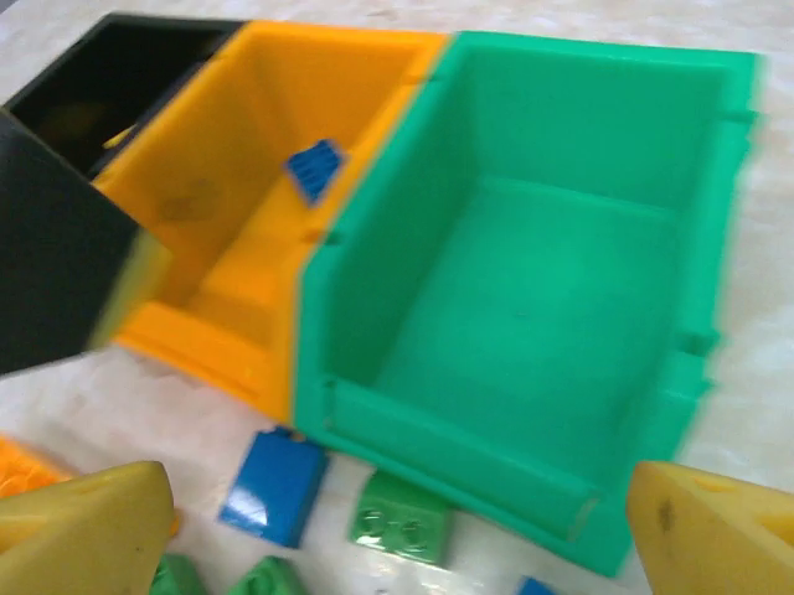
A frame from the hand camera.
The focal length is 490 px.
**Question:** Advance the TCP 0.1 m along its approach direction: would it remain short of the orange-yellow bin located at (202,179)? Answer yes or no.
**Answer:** Yes

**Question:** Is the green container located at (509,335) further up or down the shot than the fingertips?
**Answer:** Up

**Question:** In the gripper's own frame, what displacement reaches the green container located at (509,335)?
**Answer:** Right: 0.050 m, down: 0.036 m, forward: 0.123 m

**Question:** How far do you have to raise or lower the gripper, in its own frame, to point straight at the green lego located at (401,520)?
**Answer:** Down: 0.066 m

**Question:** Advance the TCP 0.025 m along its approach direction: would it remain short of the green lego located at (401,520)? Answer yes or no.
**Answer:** Yes

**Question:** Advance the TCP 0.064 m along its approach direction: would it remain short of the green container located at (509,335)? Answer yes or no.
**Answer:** Yes

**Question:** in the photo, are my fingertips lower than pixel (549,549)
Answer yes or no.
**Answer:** No

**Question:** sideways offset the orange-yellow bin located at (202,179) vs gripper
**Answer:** Left: 0.102 m

